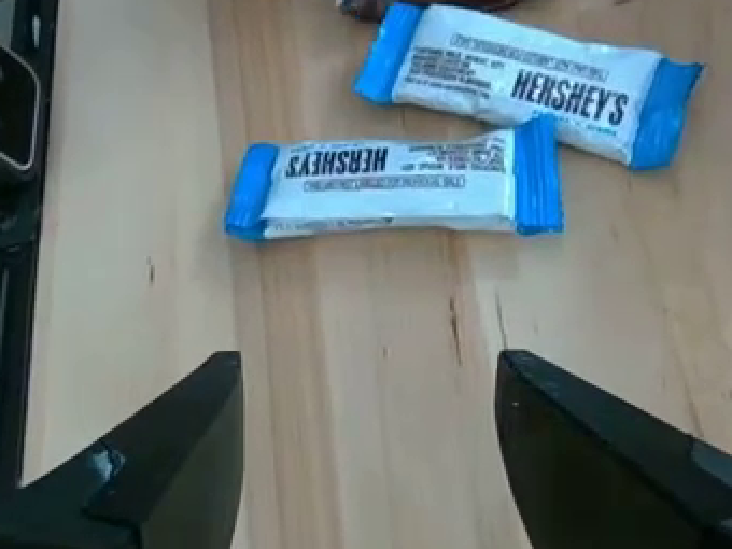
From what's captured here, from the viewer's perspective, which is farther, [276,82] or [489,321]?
[276,82]

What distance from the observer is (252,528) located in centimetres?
18.5

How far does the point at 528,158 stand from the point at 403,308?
5.4 cm

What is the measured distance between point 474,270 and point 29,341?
0.141 meters

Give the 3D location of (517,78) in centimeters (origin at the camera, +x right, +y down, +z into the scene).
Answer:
(4.2, -5.5, 19.9)

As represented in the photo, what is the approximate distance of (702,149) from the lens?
19.7cm

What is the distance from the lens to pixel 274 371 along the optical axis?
0.653 feet

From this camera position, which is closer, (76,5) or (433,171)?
(433,171)

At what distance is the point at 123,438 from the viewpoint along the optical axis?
0.073m

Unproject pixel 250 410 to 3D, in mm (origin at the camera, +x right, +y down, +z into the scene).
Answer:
(-33, 38, 196)

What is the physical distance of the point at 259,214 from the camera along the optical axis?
0.202 metres

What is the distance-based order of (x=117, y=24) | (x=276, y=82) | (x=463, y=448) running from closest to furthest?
(x=463, y=448) → (x=276, y=82) → (x=117, y=24)

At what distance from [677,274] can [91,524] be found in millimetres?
167

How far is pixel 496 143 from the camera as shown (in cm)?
19.5

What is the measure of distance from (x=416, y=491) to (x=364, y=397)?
2.8 cm

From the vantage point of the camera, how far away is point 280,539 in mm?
183

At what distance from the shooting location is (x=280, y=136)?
226 mm

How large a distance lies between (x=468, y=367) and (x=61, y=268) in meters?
0.135

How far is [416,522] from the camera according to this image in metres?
0.178

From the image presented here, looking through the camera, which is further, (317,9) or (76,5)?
(76,5)

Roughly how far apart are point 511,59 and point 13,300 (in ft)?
0.567

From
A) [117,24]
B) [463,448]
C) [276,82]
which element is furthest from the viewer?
[117,24]

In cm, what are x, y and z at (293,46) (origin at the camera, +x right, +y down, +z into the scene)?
(-2.5, -7.8, 23.8)
